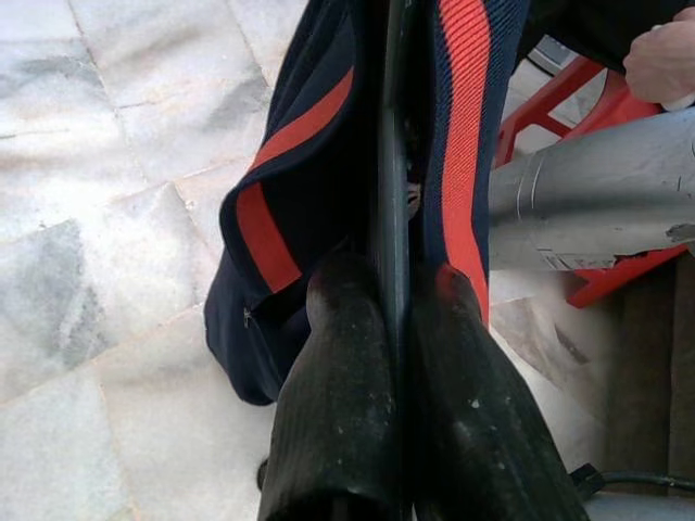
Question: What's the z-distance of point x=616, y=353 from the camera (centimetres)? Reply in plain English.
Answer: The range from the camera to point x=616, y=353 is 95.4 centimetres.

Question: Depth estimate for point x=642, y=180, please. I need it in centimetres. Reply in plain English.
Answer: Point x=642, y=180 is at a depth of 27.5 centimetres.

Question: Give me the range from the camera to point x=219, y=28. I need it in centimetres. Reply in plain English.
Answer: Along the camera's viewing axis, point x=219, y=28 is 99.9 centimetres out.

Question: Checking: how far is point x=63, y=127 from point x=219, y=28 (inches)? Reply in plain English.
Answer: Point x=219, y=28 lies at a distance from point x=63, y=127 of about 16.0 inches.

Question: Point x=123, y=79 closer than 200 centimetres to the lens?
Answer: Yes.

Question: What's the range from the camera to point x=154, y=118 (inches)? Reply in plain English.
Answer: Point x=154, y=118 appears at a camera distance of 35.0 inches.

